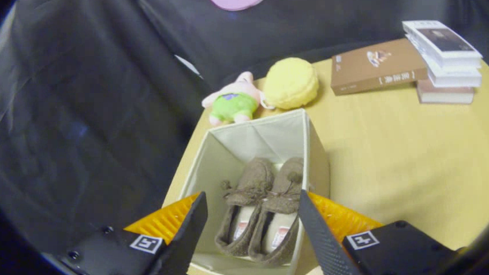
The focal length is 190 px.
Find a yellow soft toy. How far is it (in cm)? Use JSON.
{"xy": [290, 85], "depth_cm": 48.1}
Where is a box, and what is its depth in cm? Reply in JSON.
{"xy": [385, 64], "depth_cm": 39.2}
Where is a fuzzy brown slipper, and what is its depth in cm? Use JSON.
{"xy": [244, 197], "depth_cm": 31.6}
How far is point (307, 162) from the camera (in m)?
0.221
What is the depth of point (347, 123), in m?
0.423
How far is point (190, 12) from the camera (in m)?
0.712
